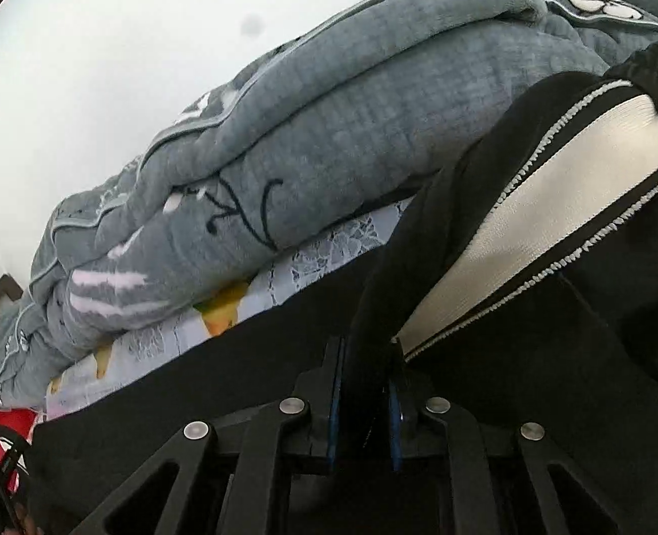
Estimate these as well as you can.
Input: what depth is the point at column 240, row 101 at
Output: approx. 20 centimeters
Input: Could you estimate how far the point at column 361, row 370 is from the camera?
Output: approx. 10 centimeters
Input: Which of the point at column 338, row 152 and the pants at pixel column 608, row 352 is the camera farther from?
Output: the point at column 338, row 152
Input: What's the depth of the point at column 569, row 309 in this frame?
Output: approx. 12 centimeters
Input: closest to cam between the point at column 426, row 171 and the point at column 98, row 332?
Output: the point at column 426, row 171
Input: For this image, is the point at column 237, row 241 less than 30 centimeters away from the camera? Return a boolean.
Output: true
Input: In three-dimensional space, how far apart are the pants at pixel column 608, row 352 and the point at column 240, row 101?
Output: approx. 27 centimeters
